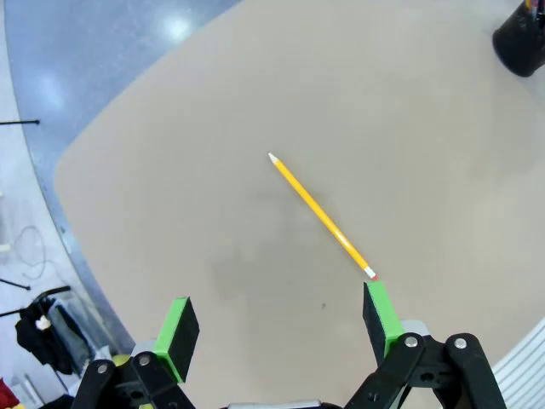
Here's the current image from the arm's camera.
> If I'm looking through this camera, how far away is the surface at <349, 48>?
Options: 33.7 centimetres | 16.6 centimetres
33.7 centimetres
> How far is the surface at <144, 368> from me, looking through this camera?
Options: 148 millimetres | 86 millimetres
86 millimetres
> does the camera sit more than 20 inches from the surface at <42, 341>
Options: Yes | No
Yes
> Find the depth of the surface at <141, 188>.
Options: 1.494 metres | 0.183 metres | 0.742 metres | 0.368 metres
0.368 metres
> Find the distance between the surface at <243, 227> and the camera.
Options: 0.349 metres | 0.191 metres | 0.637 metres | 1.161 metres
0.349 metres
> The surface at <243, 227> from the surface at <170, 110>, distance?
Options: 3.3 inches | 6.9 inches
6.9 inches
